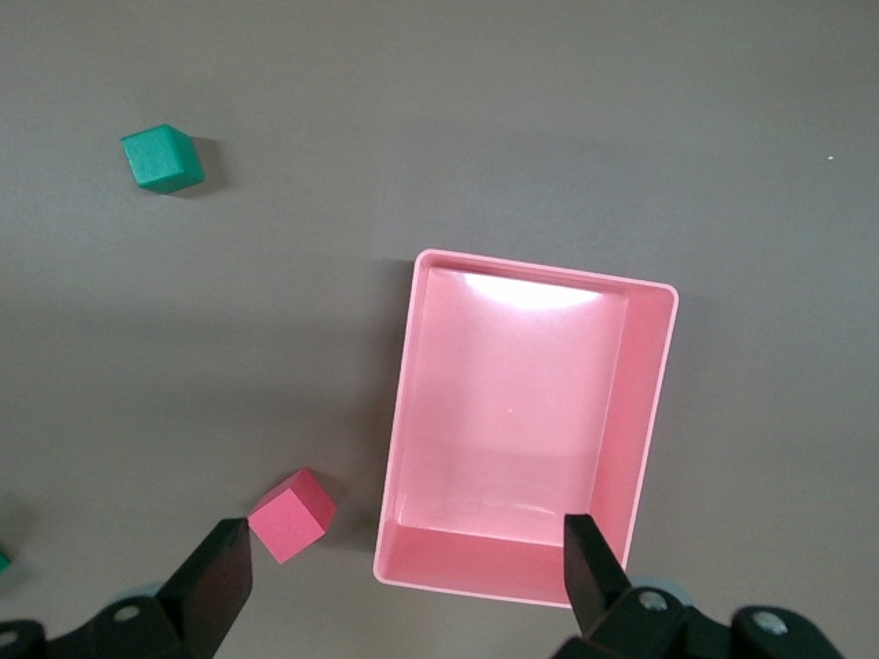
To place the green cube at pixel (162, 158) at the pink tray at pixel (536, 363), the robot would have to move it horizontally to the right in the image.
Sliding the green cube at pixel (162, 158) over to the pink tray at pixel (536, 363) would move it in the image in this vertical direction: down.
